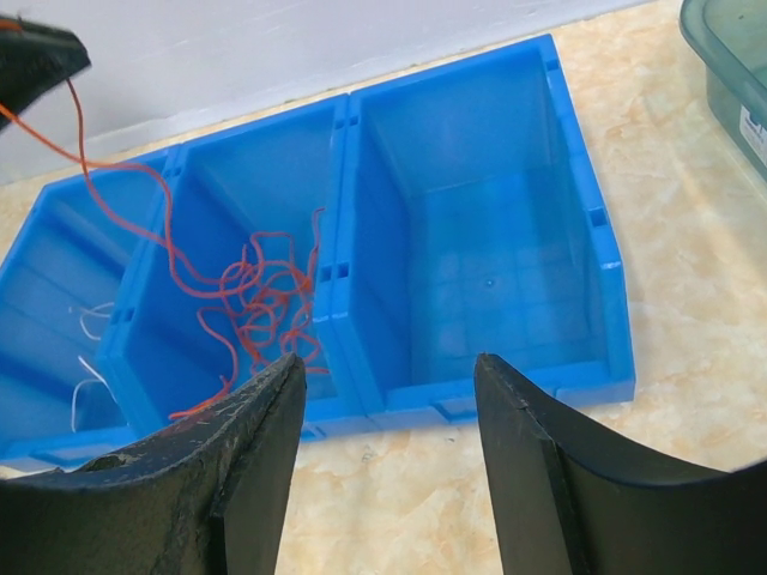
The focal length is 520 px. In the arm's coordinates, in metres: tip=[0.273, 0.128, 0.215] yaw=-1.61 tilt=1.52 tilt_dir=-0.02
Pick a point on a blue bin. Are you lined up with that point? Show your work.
Blue bin: pixel (473, 268)
Going straight down, the gripper lands at: (509, 525)
Offset right in the picture ~ -0.003 m
Offset up in the picture ~ 0.187 m
Picture right, in the arm's axes = (cos(yaw), sin(yaw)) = (cos(-1.61), sin(-1.61)) = (-0.039, -0.999)
Picture up, in the arm's axes = (-sin(yaw), cos(yaw)) = (0.999, -0.039)
Move = offset right * picture right + offset up * picture up = -0.003 * (-0.039, -0.999) + 0.187 * (0.999, -0.039) = (0.187, -0.004) m
New position = tip + move = (0.273, 0.128) + (0.187, -0.004) = (0.460, 0.124) m
Length of the move = sqrt(0.187**2 + (-0.004)**2) = 0.187 m
Lined up (within 0.02 m)? 0.187 >= 0.02, so no
